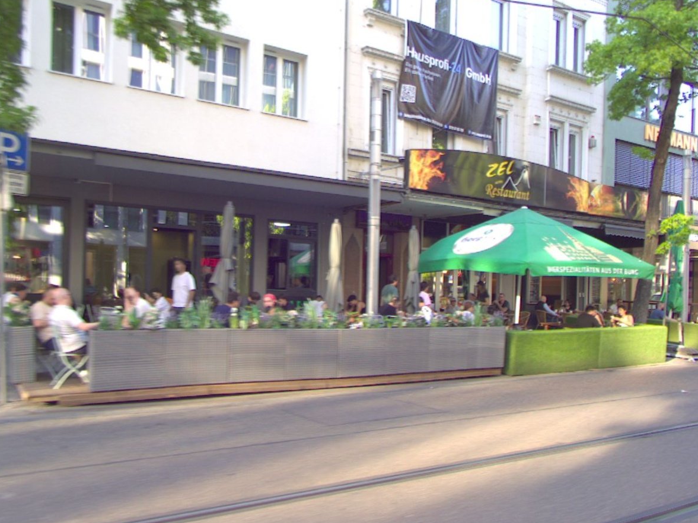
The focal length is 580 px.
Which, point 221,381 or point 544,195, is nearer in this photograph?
point 221,381

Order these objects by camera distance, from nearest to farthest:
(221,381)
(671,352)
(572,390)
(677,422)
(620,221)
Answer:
(677,422) < (221,381) < (572,390) < (671,352) < (620,221)

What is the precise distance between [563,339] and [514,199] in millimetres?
5212

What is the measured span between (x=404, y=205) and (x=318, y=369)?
7856 mm

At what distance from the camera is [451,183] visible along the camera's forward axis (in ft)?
49.7

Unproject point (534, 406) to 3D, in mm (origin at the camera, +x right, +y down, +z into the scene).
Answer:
(2385, 1814, 7809)

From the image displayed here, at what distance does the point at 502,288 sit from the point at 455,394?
490 inches

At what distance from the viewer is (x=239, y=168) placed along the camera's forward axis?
11555 millimetres

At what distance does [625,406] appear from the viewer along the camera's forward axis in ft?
26.2

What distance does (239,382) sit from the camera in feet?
27.2

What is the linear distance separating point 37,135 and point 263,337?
16.5ft

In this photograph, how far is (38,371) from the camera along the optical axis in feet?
26.7

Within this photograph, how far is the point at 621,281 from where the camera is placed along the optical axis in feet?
79.1

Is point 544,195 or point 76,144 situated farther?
point 544,195

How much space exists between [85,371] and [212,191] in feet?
23.6

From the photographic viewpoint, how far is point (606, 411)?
298 inches

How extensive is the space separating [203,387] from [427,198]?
8.45 meters

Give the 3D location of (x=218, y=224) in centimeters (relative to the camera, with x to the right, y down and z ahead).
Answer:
(-207, -57, 909)

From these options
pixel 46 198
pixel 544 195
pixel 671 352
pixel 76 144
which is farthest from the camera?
pixel 544 195

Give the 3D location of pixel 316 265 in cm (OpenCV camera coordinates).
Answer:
(-88, 9, 1549)

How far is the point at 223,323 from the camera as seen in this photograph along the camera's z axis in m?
8.38

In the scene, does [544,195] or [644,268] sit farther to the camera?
[544,195]

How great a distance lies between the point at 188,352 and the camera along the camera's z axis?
25.7 ft
